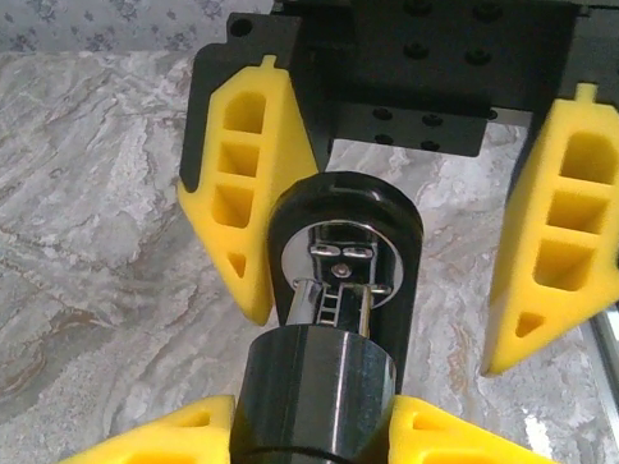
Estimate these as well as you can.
How far away does point [435, 371] sit from the point where this was shot? Answer in inches.
Answer: approx. 12.6in
Can you tell how far point [389, 54] is from the camera? Answer in inches.
Answer: approx. 5.6in
What distance separates the black stapler at [315, 402] from the camera? Answer in inches.
Answer: approx. 3.0in
Can you tell how far point [159, 423] is from the camera? Answer in inches.
Answer: approx. 3.0in
Which object lies further away from the lens, point [9, 455] or point [324, 86]?
Answer: point [9, 455]
What distance separates point [290, 194] from the camera? Answer in inches.
Answer: approx. 4.4in
Estimate the camera's range to point [592, 42]. Answer in inches.
Answer: approx. 4.3in
How much is the distance from the black stapler at [315, 402] to point [9, 455]? Answer in inches.
Answer: approx. 11.9in
